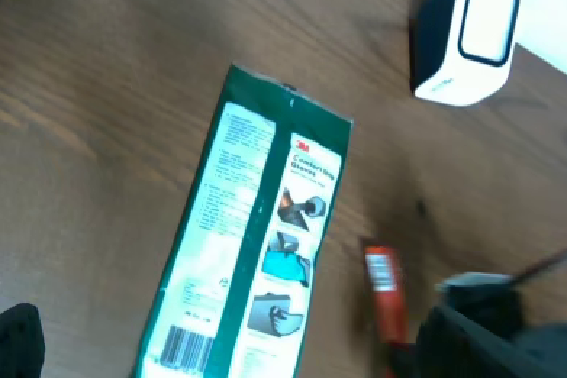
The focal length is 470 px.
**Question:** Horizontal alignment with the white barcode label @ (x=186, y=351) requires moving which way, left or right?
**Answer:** Left

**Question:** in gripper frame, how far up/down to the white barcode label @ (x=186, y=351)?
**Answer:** Down by 220 millimeters

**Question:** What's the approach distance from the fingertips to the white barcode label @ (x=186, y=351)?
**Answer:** 194 millimeters

